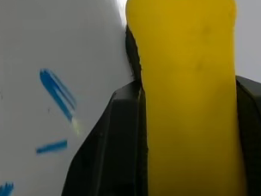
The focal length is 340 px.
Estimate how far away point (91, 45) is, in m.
0.110
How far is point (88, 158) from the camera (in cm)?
6.8
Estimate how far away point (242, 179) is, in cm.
8.3
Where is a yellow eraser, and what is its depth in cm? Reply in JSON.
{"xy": [185, 52], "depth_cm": 8.9}
